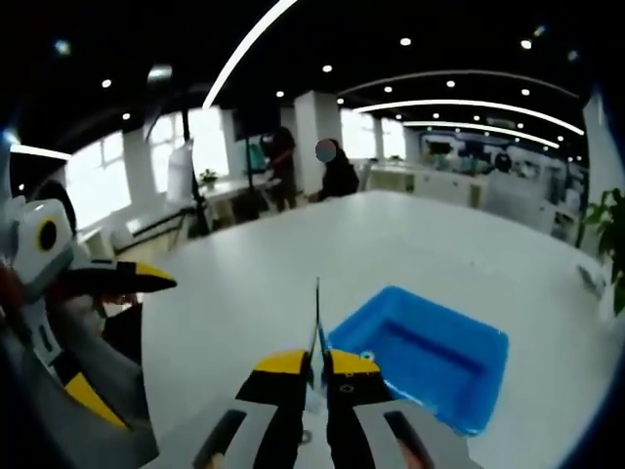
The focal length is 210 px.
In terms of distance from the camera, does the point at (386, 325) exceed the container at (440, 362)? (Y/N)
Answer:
Y.
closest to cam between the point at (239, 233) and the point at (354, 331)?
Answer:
The point at (354, 331).
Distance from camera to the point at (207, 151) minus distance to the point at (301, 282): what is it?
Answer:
324.1 cm.
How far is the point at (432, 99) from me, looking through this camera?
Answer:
312.2 cm.
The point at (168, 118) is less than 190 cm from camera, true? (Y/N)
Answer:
N.
